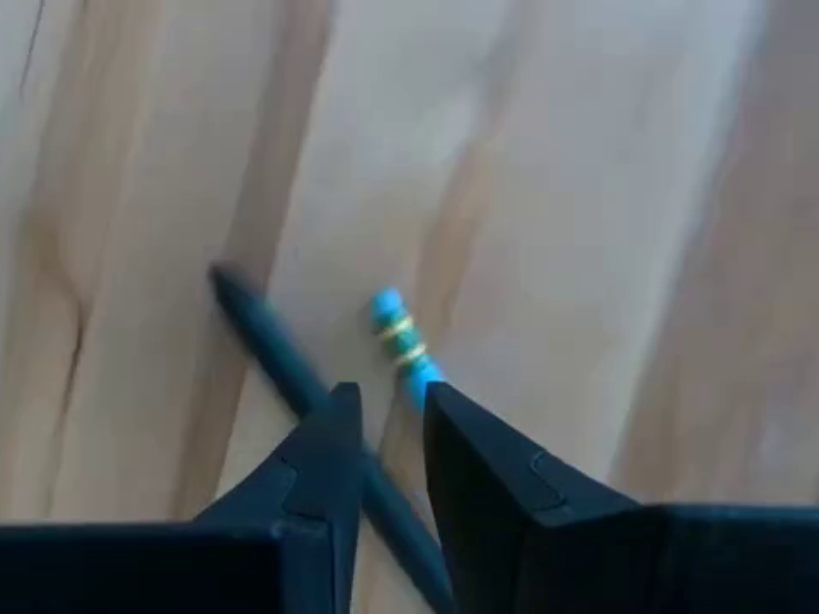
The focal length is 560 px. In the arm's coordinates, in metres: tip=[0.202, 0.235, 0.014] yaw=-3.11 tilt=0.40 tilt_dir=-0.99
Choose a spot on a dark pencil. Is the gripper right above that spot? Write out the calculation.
Dark pencil: at (270, 348)
Going straight down, the gripper lands at: (404, 382)
Gap right in the image ≈ -0.033 m
Gap up in the image ≈ 0.007 m
Image right, in the arm's axes = (cos(yaw), sin(yaw)) = (cos(-3.11), sin(-3.11)) = (-1.000, -0.032)
Image up, in the arm's axes = (-sin(yaw), cos(yaw)) = (0.032, -1.000)
Move = gap right * image right + gap up * image up = -0.033 * (-1.000, -0.032) + 0.007 * (0.032, -1.000) = (0.033, -0.006) m
New position = tip + move = (0.202, 0.235) + (0.033, -0.006) = (0.235, 0.229) m
Distance to move = sqrt(0.033^2 + (-0.006)^2) = 0.034 m
Lined up (within 0.02 m)? 0.034 >= 0.02, so no
